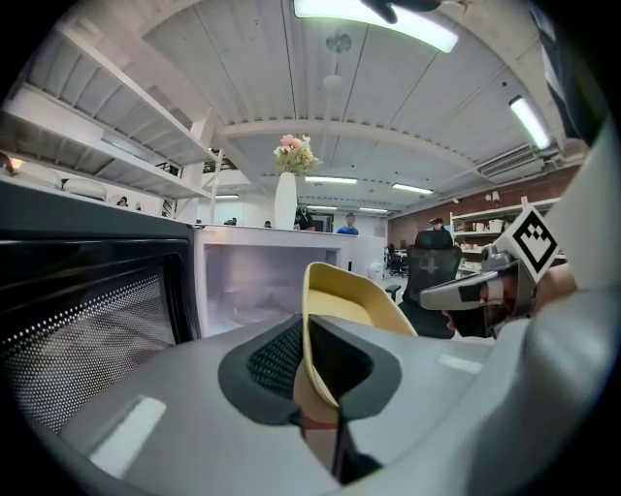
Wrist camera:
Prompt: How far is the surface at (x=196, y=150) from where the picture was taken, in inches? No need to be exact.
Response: Approx. 41 in.

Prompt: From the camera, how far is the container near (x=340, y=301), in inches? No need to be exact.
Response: Approx. 7 in.

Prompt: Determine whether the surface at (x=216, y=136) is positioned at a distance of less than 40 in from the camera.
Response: No.

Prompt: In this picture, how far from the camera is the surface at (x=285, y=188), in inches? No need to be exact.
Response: Approx. 18 in.

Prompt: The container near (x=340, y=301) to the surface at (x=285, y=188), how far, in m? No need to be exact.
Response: Approx. 0.40 m.

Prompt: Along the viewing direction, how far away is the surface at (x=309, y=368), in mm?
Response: Approx. 84 mm.

